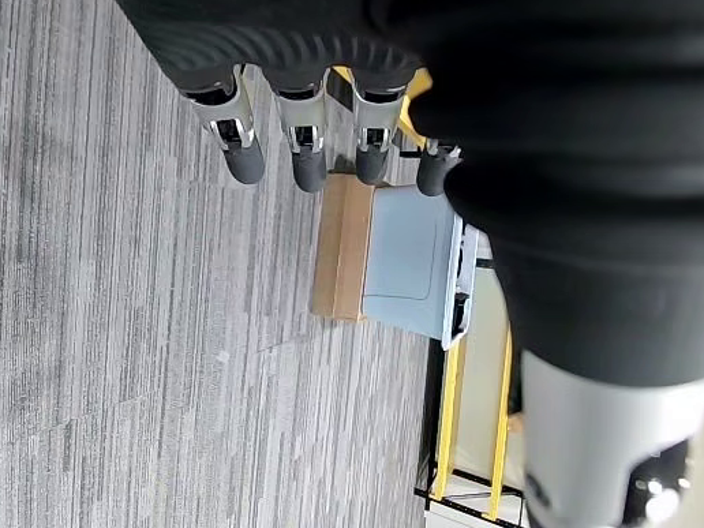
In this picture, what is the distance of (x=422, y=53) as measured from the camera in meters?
0.061

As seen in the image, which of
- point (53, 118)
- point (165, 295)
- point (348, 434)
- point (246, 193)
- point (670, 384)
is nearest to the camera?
point (670, 384)

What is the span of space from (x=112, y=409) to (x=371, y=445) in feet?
4.265

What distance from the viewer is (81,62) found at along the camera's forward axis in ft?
1.755

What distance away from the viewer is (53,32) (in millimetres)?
504

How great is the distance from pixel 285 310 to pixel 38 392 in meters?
0.560

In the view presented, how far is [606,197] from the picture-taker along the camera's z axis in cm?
5.0

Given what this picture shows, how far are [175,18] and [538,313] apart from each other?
2.96 inches

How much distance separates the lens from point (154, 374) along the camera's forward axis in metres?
0.705

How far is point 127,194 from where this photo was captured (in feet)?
2.011

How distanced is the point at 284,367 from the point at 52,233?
25.57 inches

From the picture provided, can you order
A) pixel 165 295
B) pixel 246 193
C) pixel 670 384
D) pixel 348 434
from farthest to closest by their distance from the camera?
pixel 348 434 > pixel 246 193 > pixel 165 295 > pixel 670 384

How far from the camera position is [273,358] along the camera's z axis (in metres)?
1.014

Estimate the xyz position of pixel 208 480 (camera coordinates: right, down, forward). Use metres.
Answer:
(-0.297, 0.447, 0.864)

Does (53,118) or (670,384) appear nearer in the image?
(670,384)

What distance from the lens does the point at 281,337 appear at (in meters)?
1.034

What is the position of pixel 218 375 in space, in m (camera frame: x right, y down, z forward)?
(-0.269, 0.226, 0.849)

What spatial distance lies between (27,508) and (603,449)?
72.6 centimetres

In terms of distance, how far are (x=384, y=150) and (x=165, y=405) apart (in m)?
0.724

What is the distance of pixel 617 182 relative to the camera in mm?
49

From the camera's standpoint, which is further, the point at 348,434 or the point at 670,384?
the point at 348,434

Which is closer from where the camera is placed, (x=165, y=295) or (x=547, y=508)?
(x=547, y=508)

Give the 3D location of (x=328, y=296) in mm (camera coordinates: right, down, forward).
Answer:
(-64, 87, 1127)
